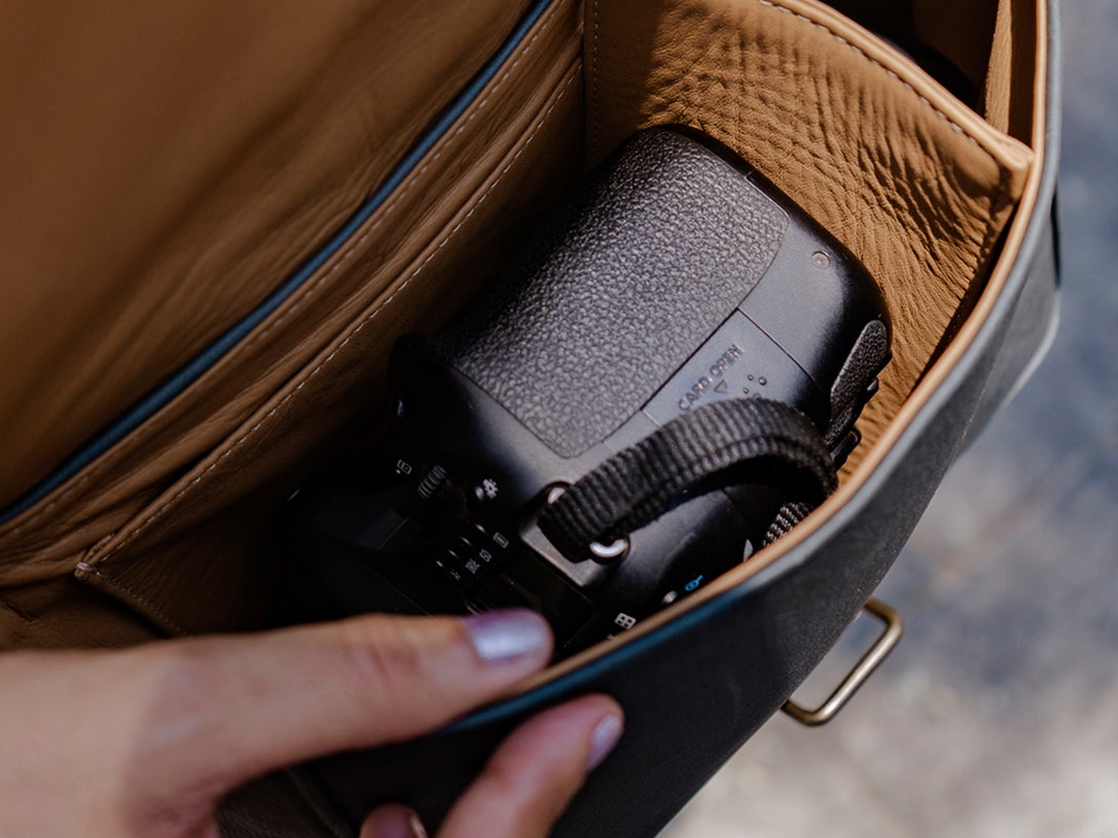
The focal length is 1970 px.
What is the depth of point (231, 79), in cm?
34.0
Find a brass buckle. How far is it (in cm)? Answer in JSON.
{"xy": [856, 671], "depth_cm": 40.8}
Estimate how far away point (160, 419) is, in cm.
35.8
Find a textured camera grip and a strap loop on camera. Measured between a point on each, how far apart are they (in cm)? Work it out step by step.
Textured camera grip: at (617, 288), depth: about 37.3 cm
Strap loop on camera: at (688, 470), depth: about 32.4 cm
Gap across the image: about 3.3 cm
Depth gap = 37.3 - 32.4 = 4.9 cm
Total distance = sqrt(gap across the image^2 + depth gap^2) = sqrt(3.3^2 + 4.9^2) = 5.9 cm
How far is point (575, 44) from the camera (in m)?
0.401
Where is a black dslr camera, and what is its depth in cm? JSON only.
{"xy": [602, 409], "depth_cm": 35.8}
